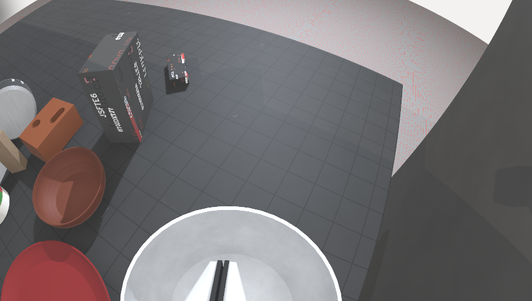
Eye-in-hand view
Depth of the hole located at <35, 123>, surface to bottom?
0.6 cm

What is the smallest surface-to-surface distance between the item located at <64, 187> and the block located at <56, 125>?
2.5 cm

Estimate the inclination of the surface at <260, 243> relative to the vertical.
21°

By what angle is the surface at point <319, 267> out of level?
86°

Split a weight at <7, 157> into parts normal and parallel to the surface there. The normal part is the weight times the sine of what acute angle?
0°

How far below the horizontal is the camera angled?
53°

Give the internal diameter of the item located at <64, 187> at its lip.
9.0 cm

